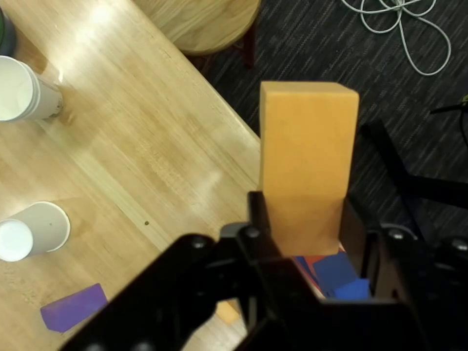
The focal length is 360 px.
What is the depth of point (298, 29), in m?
1.531
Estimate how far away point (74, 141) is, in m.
0.564
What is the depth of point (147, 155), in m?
0.560
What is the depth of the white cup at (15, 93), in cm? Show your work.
Actual size ≈ 7.8 cm
Endpoints: (15, 59), (15, 120)
Size in pixels = 120 − 59 = 61 px
Depth = focal length × actual size / size in pixels = 360 × 7.8 / 61 = 46.0 cm
